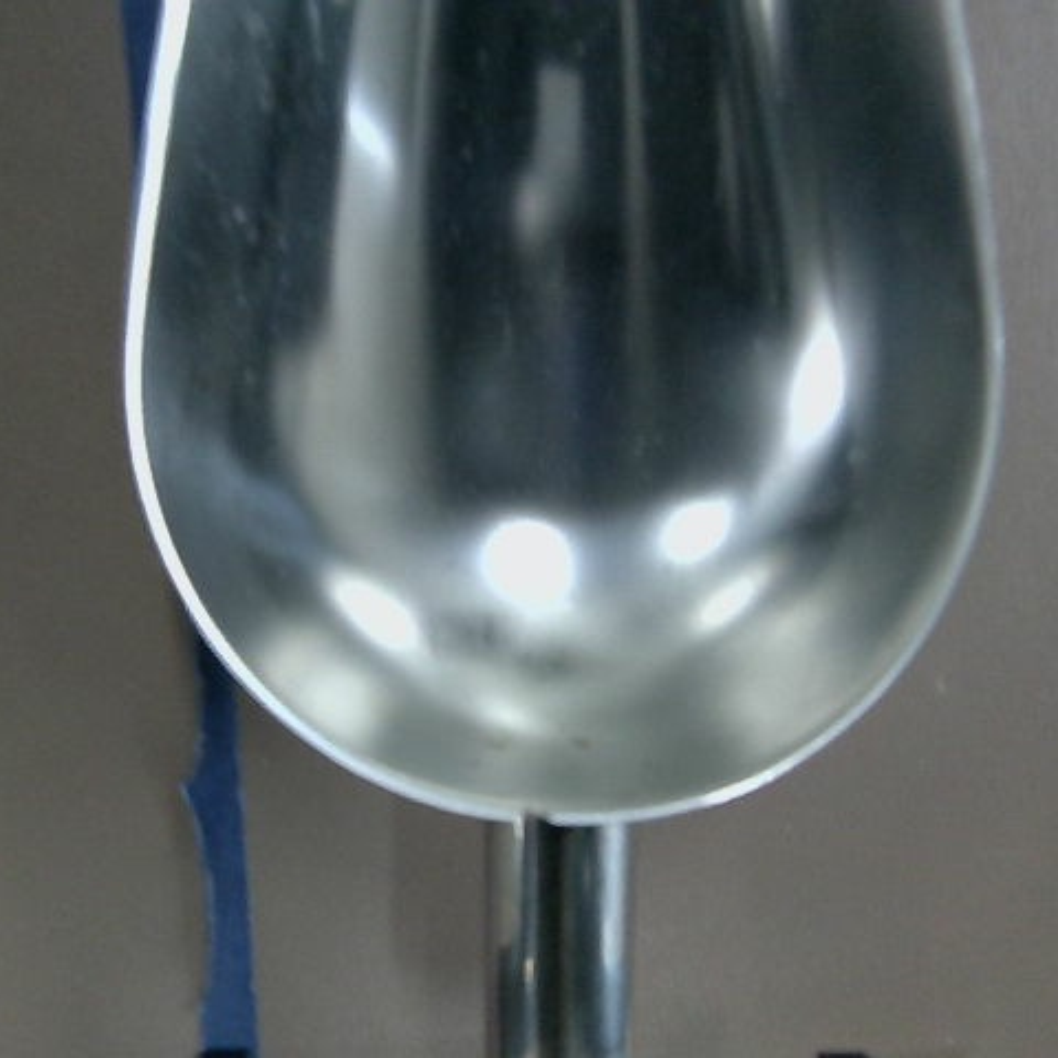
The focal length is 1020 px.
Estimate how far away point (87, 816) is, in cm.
17.1
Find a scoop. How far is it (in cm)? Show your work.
Pixel: (565, 329)
Edge pixels: (153, 527), (973, 527)
Apparent size = 973 - 153 = 820 px
Actual size ~ 10.8 cm
Distance = focal length * actual size / apparent size = 1020 * 10.8 / 820 = 13.4 cm
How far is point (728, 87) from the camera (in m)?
0.130
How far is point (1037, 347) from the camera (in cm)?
16.2
